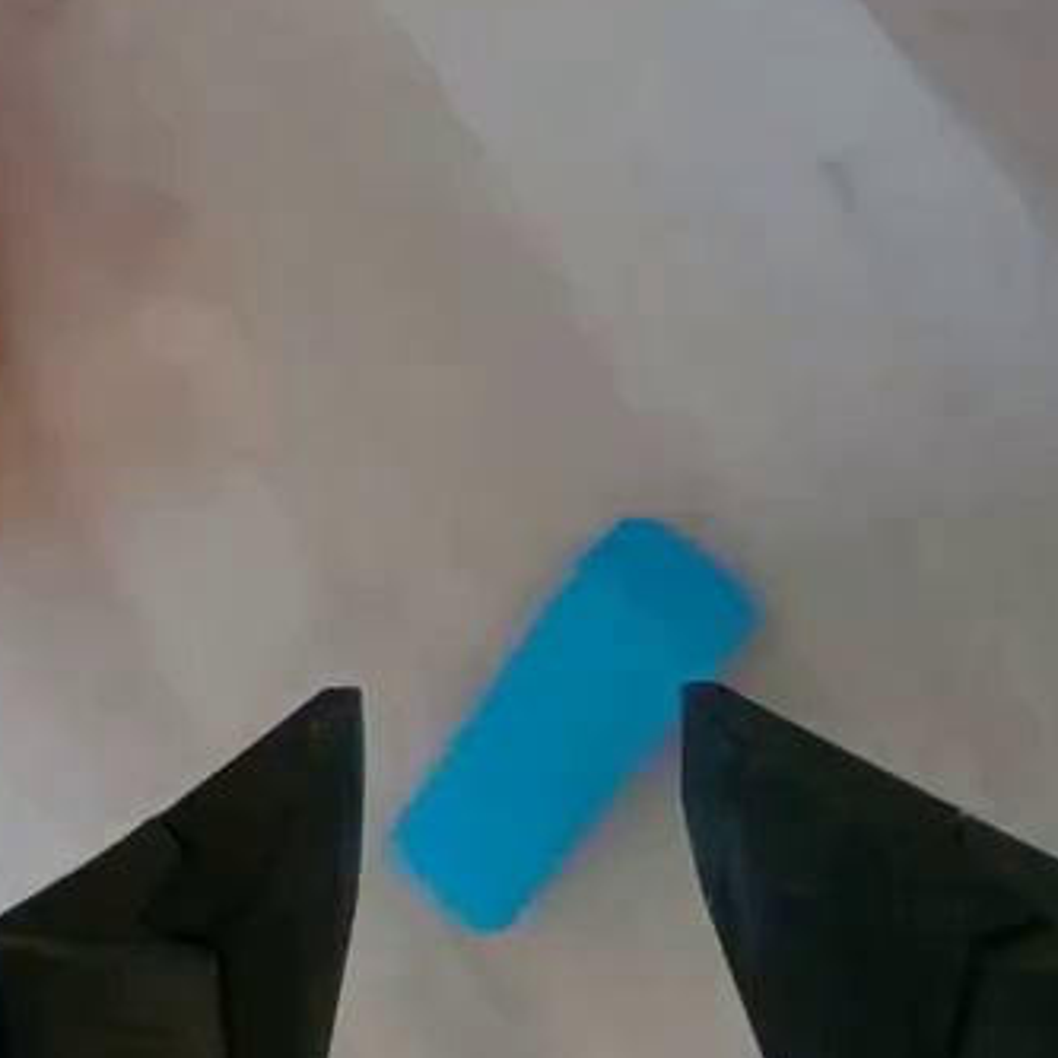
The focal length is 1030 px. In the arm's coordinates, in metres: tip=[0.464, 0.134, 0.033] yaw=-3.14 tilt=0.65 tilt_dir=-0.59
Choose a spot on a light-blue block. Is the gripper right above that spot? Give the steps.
Light-blue block: pixel (576, 722)
Going straight down, the gripper lands at: (591, 698)
Error right in the image ≈ -0.002 m
Error up in the image ≈ -0.003 m
Image right, in the arm's axes = (cos(yaw), sin(yaw)) = (cos(-3.14), sin(-3.14)) = (-1.000, -0.002)
Image up, in the arm's axes = (-sin(yaw), cos(yaw)) = (0.002, -1.000)
Move = error right * image right + error up * image up = -0.002 * (-1.000, -0.002) + (-0.003) * (0.002, -1.000) = (0.002, 0.003) m
Target = tip + move = (0.464, 0.134) + (0.002, 0.003) = (0.466, 0.137) m
Length of the move = sqrt(0.002^2 + 0.003^2) = 0.004 m
Lined up (within 0.02 m)? 0.004 < 0.02, so yes
